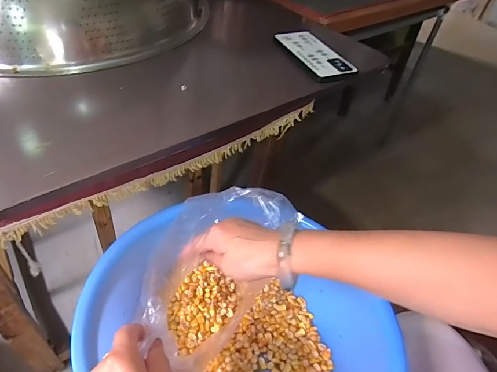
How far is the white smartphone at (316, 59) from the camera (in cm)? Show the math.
Opposite edges: (274, 35), (357, 72)
True size across the line of sight ≈ 15.6 cm
Size in the image = √((357 − 274)² + (72 − 35)²) = 91 px
Focal length ≈ 350 px
Distance = focal length × true size / size in the image = 350 × 15.6 / 91 = 60.0 cm
